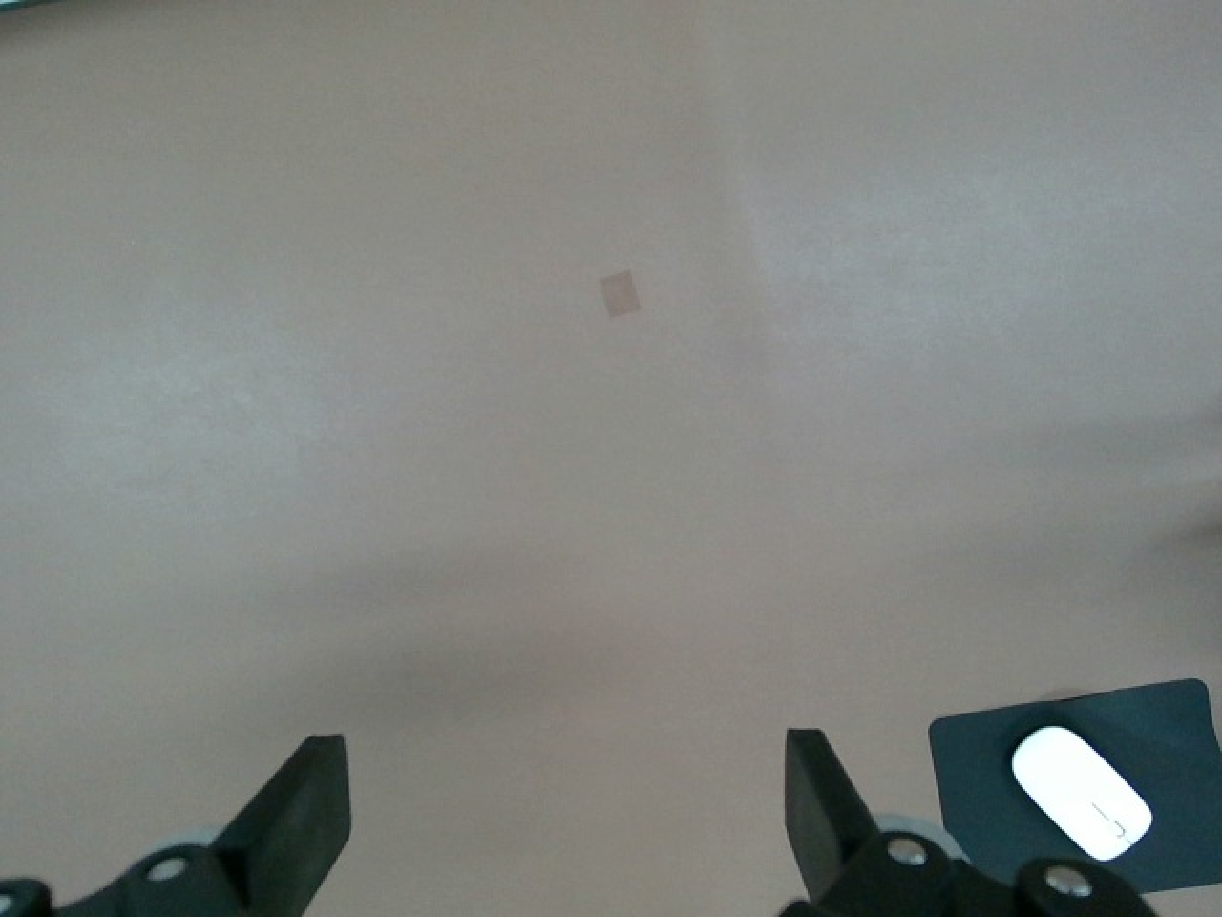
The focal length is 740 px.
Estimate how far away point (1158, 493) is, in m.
0.531
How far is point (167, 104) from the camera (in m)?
0.542
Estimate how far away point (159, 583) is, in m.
0.574
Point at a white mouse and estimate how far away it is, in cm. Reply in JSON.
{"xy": [1079, 791], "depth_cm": 53.4}
